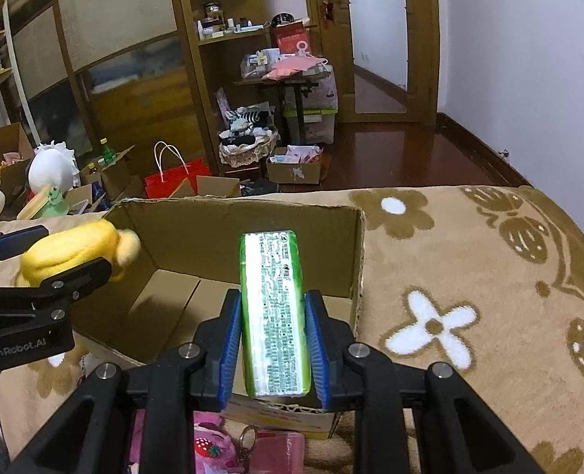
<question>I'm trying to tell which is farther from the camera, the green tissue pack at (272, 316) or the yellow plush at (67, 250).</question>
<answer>The yellow plush.</answer>
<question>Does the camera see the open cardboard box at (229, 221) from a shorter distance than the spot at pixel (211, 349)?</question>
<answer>nope</answer>
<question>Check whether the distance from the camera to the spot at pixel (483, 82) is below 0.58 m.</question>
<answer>nope</answer>
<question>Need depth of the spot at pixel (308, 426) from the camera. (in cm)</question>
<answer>It's roughly 13.5 cm from the lens.</answer>
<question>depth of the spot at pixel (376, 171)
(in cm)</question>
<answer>136.5 cm from the camera.</answer>
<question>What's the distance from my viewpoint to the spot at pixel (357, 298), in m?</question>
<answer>Maybe 0.147 m.</answer>
